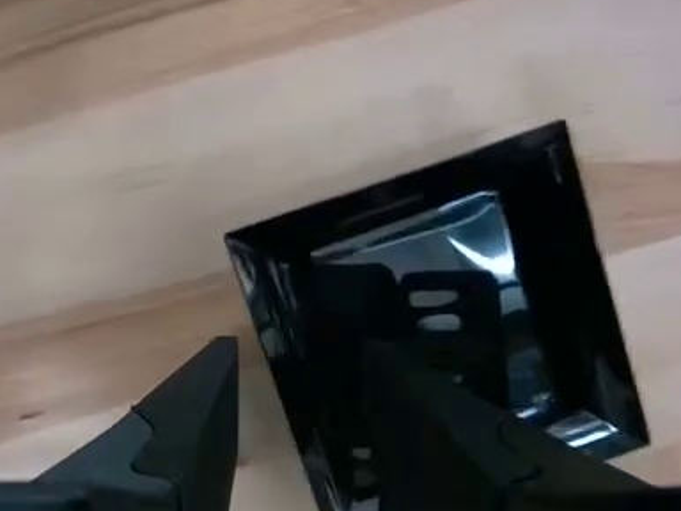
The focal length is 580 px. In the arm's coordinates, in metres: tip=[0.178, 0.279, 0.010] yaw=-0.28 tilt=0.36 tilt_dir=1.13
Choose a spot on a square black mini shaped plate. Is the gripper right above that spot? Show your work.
Square black mini shaped plate: pixel (440, 263)
Spot straight below the gripper: (310, 369)
Offset right in the picture: about 0.021 m
Offset up in the picture: about 0.020 m
Picture right, in the arm's axes = (cos(yaw), sin(yaw)) = (cos(-0.28), sin(-0.28)) = (0.961, -0.276)
Picture up, in the arm's axes = (-sin(yaw), cos(yaw)) = (0.276, 0.961)
Move = offset right * picture right + offset up * picture up = 0.021 * (0.961, -0.276) + 0.020 * (0.276, 0.961) = (0.026, 0.013) m
Target = tip + move = (0.178, 0.279) + (0.026, 0.013) = (0.204, 0.292) m
Length of the move = sqrt(0.026^2 + 0.013^2) = 0.029 m
Lined up (within 0.02 m)? 0.029 >= 0.02, so no
